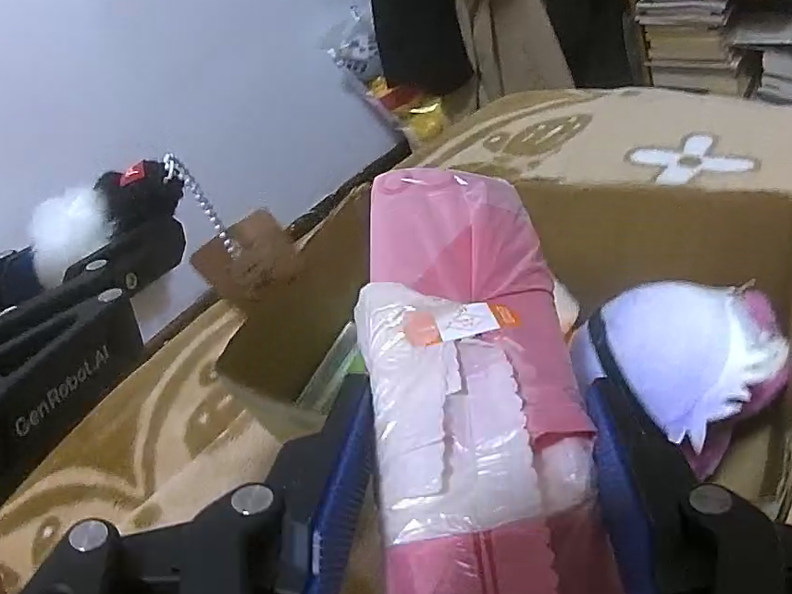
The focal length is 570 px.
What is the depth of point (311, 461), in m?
0.088
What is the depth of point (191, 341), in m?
0.465
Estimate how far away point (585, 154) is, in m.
0.508
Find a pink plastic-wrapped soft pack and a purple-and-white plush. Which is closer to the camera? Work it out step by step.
Pink plastic-wrapped soft pack: pixel (475, 418), depth ≈ 10.4 cm
Purple-and-white plush: pixel (678, 363), depth ≈ 17.0 cm
Compare the depths: 10.4 < 17.0
Closer to the camera: pink plastic-wrapped soft pack
